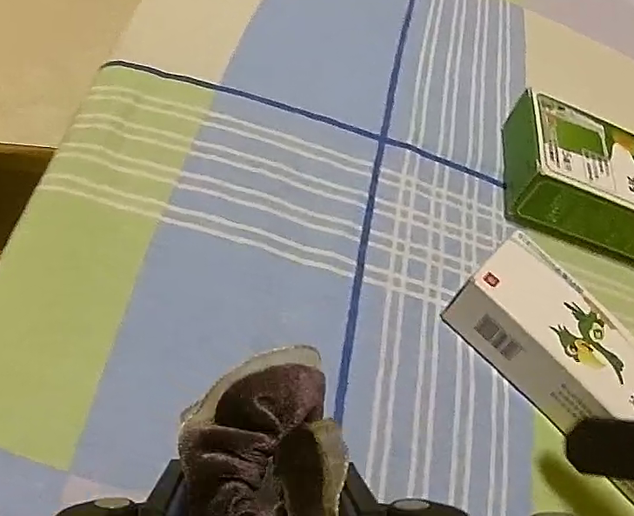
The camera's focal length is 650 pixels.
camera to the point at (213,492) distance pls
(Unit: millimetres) around 132 millimetres
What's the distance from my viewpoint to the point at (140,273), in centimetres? around 21.7 centimetres
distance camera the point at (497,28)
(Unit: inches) around 14.5 inches
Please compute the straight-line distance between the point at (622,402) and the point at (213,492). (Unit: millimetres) around 153 millimetres
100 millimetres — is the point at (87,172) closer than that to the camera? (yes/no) no
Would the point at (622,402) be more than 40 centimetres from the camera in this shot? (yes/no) no
